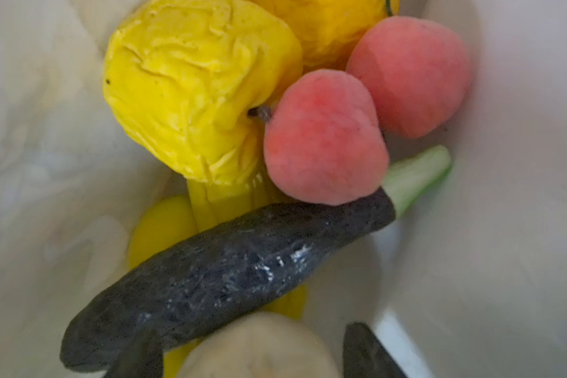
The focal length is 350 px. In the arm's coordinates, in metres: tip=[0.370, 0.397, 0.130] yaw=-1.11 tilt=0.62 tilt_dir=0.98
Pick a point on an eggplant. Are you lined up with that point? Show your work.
Eggplant: at (245, 262)
Where the gripper would land, going straight down: (285, 292)
Gap right in the image ≈ -0.015 m
Gap up in the image ≈ 0.011 m
Image right, in the arm's axes = (cos(yaw), sin(yaw)) = (cos(-1.11), sin(-1.11)) = (0.445, -0.896)
Image up, in the arm's axes = (-sin(yaw), cos(yaw)) = (0.896, 0.445)
Move = gap right × image right + gap up × image up = -0.015 × (0.445, -0.896) + 0.011 × (0.896, 0.445) = (0.003, 0.018) m
Goal = tip + move = (0.370, 0.397) + (0.003, 0.018) = (0.373, 0.415) m
Length of the move = √(0.003² + 0.018²) = 0.018 m
Lined up (within 0.02 m)? 0.018 < 0.02, so yes
